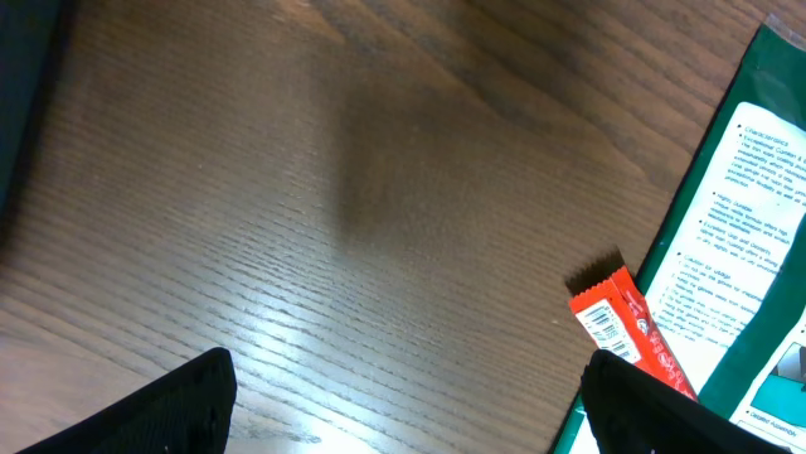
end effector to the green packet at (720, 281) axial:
0.095 meters.
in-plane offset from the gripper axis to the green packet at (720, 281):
0.153 meters to the right; 0.038 meters down.
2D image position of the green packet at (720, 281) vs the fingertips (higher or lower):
Higher.
